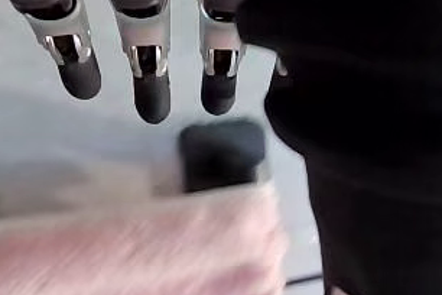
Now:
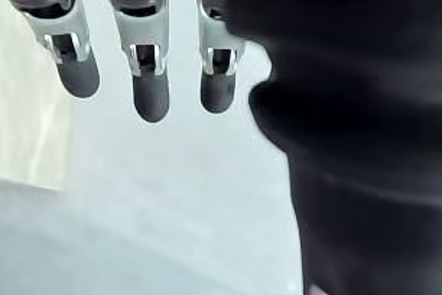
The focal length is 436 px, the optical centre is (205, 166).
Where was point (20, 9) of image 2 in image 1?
on the gripper
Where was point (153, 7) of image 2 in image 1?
on the gripper
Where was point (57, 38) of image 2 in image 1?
on the gripper
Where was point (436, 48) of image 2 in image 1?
on the gripper
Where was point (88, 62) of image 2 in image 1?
on the gripper
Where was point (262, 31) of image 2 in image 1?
on the gripper
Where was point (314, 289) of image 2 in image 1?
on the gripper
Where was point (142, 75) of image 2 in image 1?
on the gripper
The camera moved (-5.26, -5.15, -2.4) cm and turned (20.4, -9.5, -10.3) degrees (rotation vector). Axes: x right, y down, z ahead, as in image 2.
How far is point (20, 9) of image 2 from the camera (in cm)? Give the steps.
Same point in image 1: it moves with the camera, so can't triangulate
Depth by eye ≈ 10.5 cm
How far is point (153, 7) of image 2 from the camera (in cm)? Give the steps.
Same point in image 1: it moves with the camera, so can't triangulate
Depth by eye ≈ 10.5 cm
